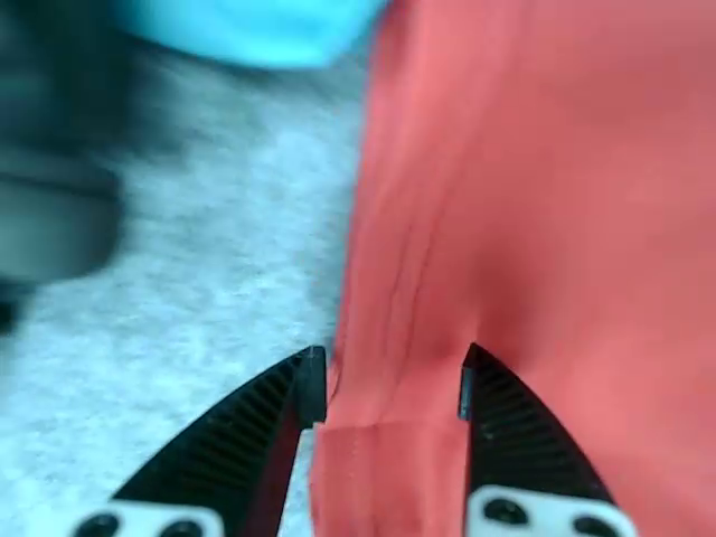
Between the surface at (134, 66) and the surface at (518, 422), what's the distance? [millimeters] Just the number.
97

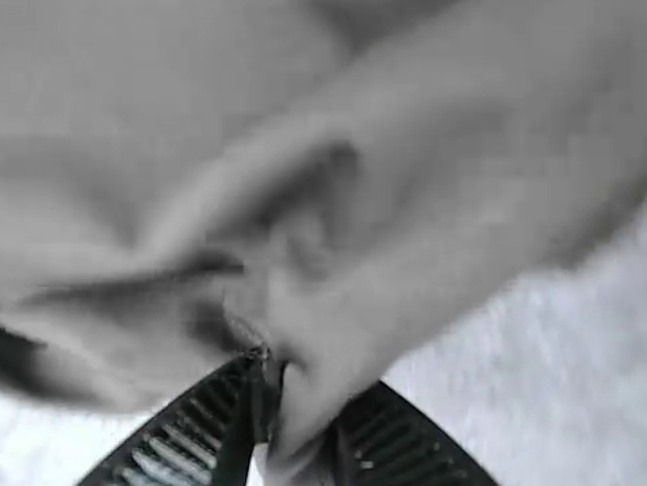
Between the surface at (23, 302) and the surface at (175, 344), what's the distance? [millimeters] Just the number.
42

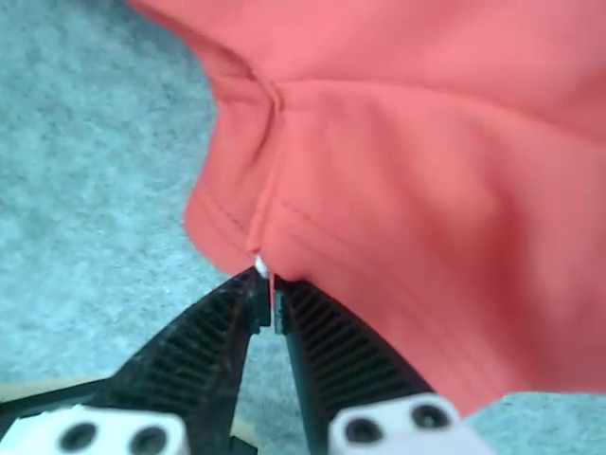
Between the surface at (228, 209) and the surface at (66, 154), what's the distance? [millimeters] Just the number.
46

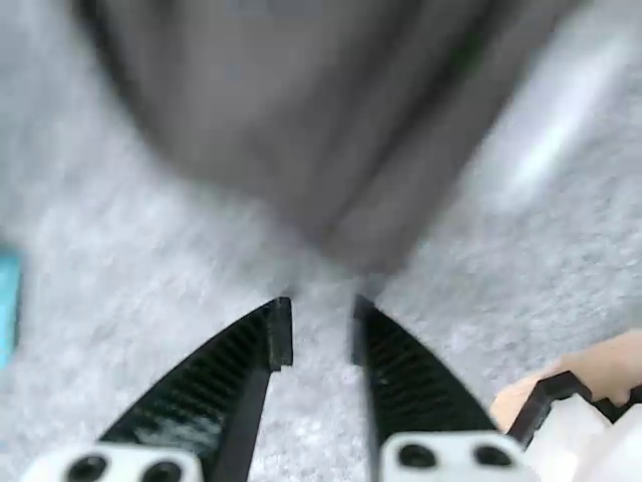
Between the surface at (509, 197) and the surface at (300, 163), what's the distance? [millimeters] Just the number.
59

